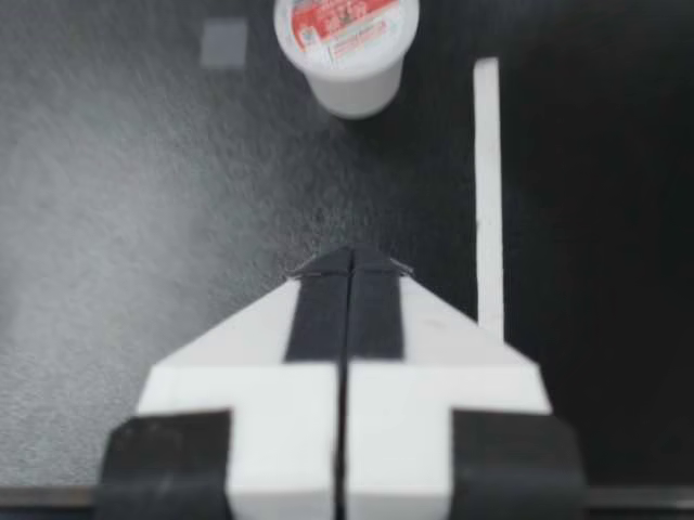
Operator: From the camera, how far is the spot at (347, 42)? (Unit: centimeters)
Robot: 23.7 cm
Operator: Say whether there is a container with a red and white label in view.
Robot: Yes, near the top.
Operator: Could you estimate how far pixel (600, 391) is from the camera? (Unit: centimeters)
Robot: 23.7 cm
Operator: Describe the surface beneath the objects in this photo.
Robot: It is a dark, smooth surface that looks greyer on the left, where light reflects off it.
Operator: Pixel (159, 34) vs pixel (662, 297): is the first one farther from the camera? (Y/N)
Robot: Y
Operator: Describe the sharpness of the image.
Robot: Soft and slightly blurry.
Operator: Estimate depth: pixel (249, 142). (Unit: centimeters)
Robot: 27.2 cm
